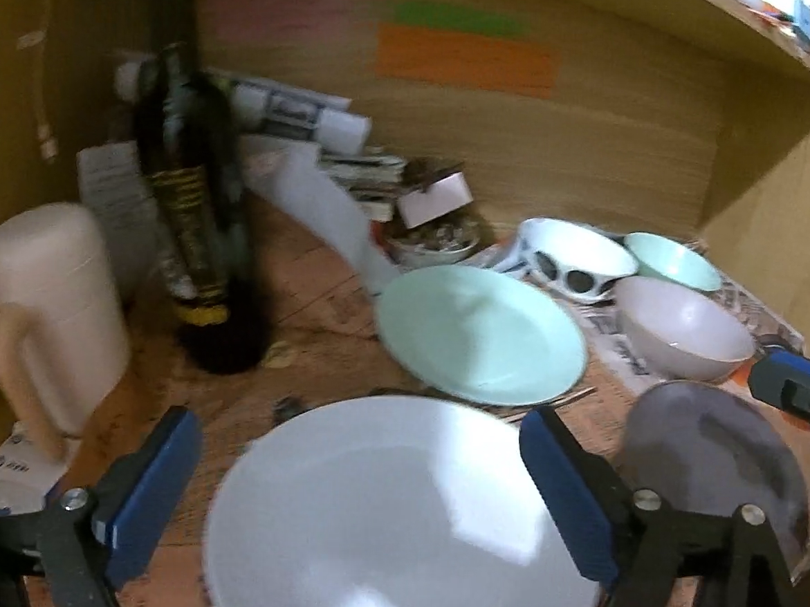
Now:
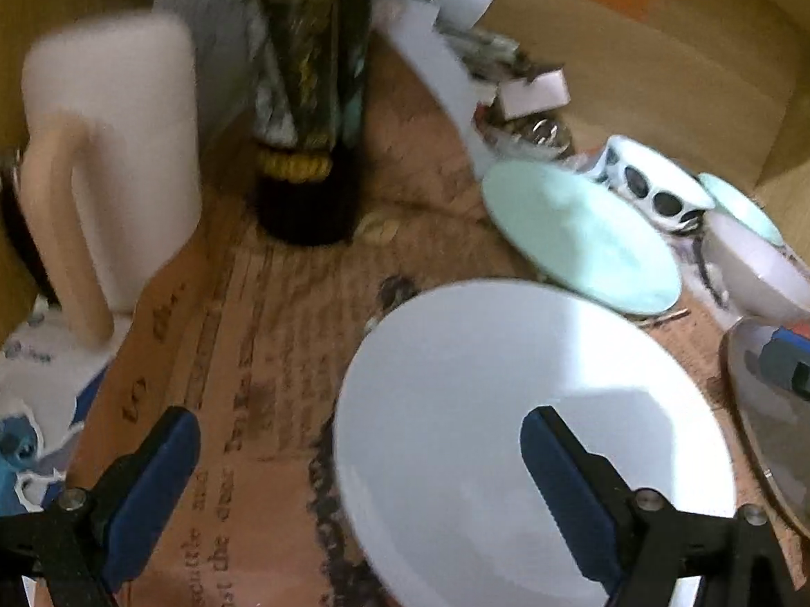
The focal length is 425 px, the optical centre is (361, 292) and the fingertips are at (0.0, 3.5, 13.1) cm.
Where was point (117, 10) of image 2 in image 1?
[45, 204]
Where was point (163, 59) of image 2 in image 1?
[79, 249]
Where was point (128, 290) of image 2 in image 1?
[77, 421]
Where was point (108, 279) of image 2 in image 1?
[62, 414]
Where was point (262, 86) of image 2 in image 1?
[163, 253]
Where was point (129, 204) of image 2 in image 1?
[68, 361]
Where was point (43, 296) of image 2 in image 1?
[20, 421]
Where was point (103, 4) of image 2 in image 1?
[38, 186]
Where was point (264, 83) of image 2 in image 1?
[164, 250]
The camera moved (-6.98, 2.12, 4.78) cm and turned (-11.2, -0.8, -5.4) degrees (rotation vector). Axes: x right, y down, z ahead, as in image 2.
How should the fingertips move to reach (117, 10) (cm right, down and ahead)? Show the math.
Same point in image 1: (45, 204)
Lens distortion: too large to triangulate
Estimated depth ≈ 16.9 cm
Right of the camera ≈ -13.6 cm
Down from the camera ≈ -15.8 cm
From the fingertips = (right, down, depth) − fingertips = (-13.6, -15.8, 16.9) − (0.0, 3.5, 13.1) = (-13.6, -19.3, 3.8) cm
If I closed now, would that point be between the fingertips? no
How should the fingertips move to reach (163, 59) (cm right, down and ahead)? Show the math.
Same point in image 1: (79, 249)
Lens distortion: too large to triangulate
Estimated depth ≈ 14.0 cm
Right of the camera ≈ -8.0 cm
Down from the camera ≈ -9.4 cm
From the fingertips = (right, down, depth) − fingertips = (-8.0, -9.4, 14.0) − (0.0, 3.5, 13.1) = (-8.0, -12.9, 0.9) cm
If I closed now, would that point be between the fingertips? no
